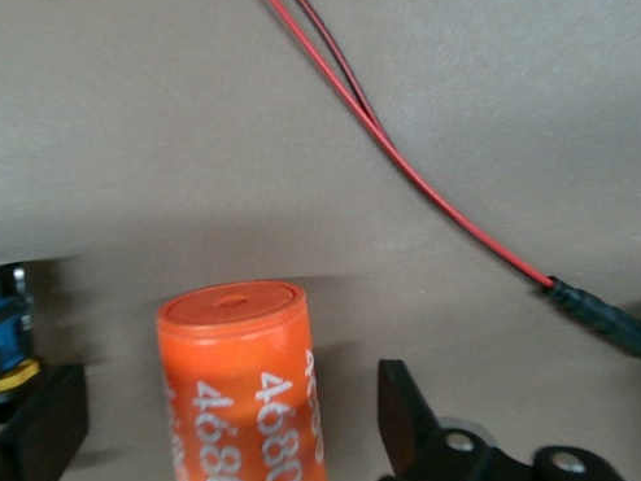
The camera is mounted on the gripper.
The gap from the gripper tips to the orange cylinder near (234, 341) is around 0.043 m.
